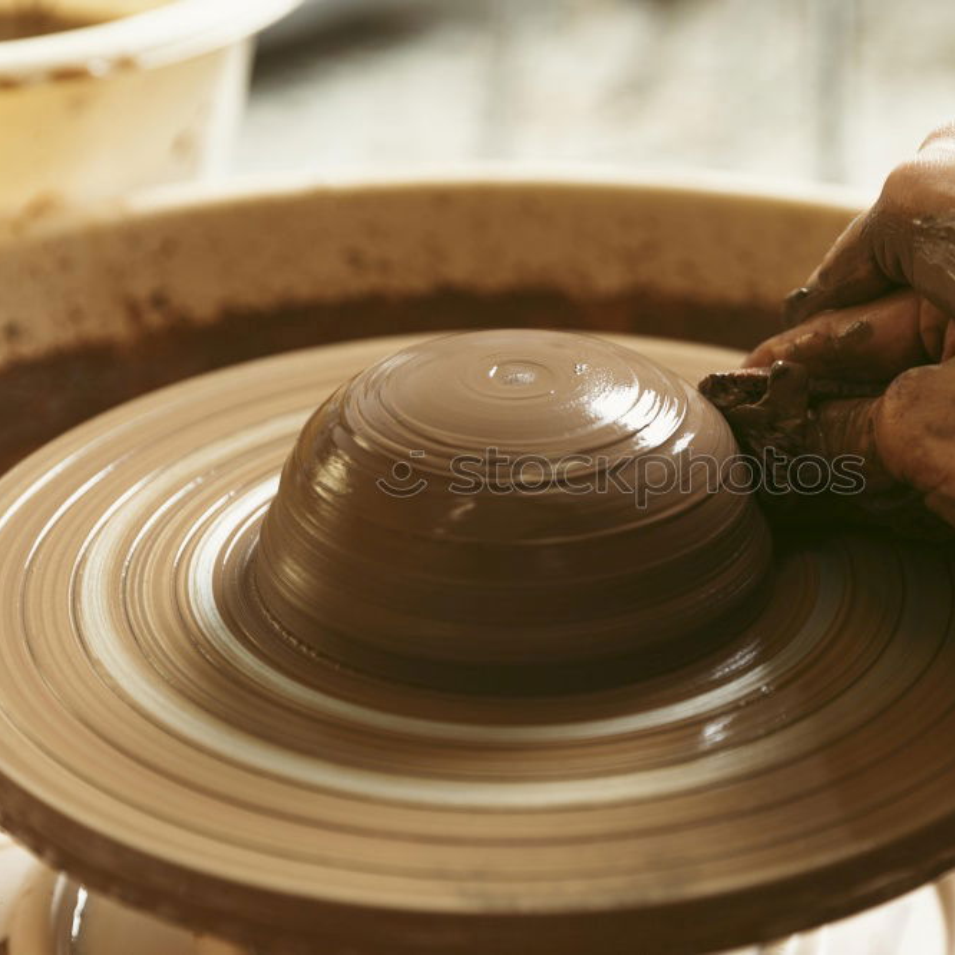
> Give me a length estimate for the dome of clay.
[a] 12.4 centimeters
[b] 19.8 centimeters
[a] 12.4 centimeters
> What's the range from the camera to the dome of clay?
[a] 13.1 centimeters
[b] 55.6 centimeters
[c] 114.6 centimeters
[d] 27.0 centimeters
[b] 55.6 centimeters
